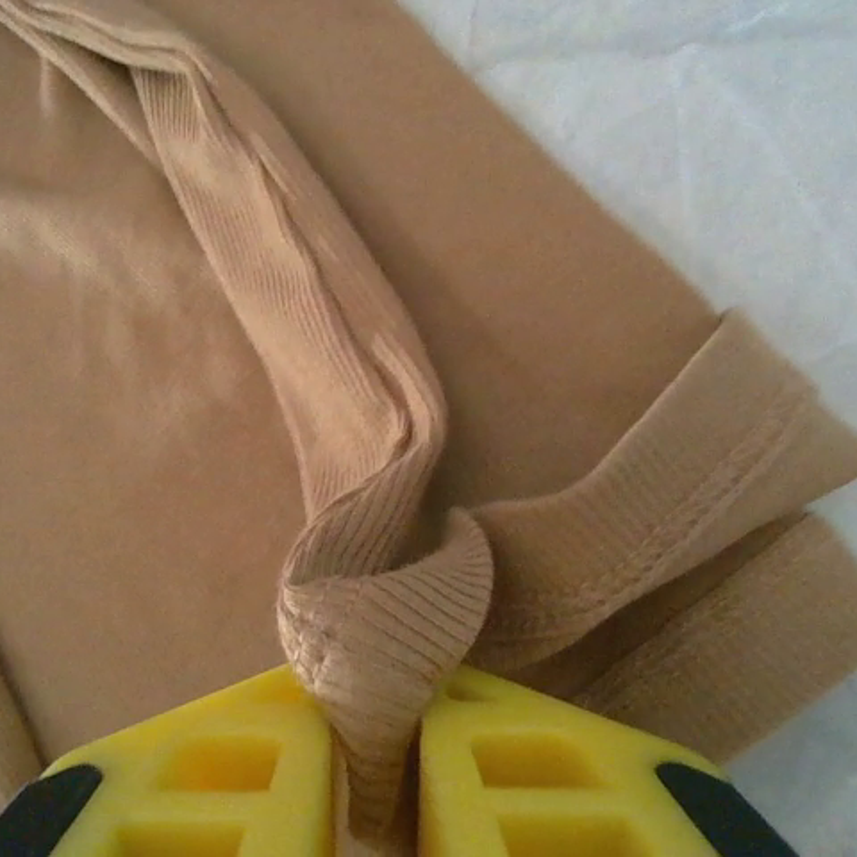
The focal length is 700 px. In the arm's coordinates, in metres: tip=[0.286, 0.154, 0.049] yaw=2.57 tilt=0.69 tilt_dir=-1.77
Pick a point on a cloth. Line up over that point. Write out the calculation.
Cloth: pixel (131, 347)
Going straight down, the gripper lands at: (374, 695)
Offset right in the image ≈ -0.070 m
Offset up in the image ≈ 0.067 m
Image right, in the arm's axes = (cos(yaw), sin(yaw)) = (cos(2.57), sin(2.57)) = (-0.841, 0.541)
Image up, in the arm's axes = (-sin(yaw), cos(yaw)) = (-0.541, -0.841)
Move = offset right × image right + offset up × image up = -0.070 × (-0.841, 0.541) + 0.067 × (-0.541, -0.841) = (0.023, -0.094) m
Goal = tip + move = (0.286, 0.154) + (0.023, -0.094) = (0.309, 0.060) m
Length of the move = √(0.023² + (-0.094)²) = 0.097 m
Lined up before the move (within 0.02 m)? 0.097 ≥ 0.02, so no
